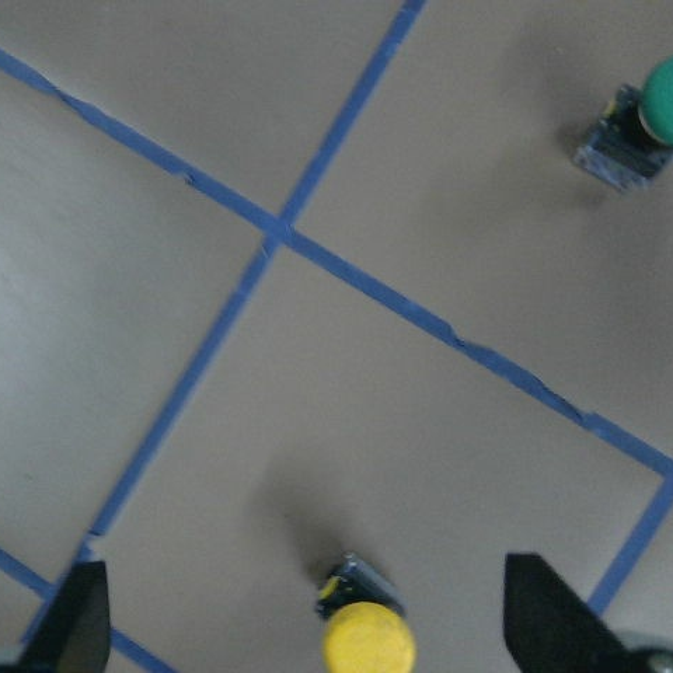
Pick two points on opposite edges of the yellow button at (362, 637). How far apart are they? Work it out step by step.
True span ≈ 3.8 cm
Opposite edges: (324, 637), (412, 637)
Span in the image = 412 − 324 = 88 px
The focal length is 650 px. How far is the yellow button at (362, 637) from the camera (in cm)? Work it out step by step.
Distance from the camera = focal length × true span ÷ span in the image = 650 × 3.8 ÷ 88 = 28.1 cm
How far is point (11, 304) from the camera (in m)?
0.37
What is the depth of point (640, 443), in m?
0.33
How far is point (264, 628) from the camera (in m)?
0.35
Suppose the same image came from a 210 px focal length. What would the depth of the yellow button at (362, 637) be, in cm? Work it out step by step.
Distance from the camera = focal length × true span ÷ span in the image = 210 × 3.8 ÷ 88 = 9.1 cm
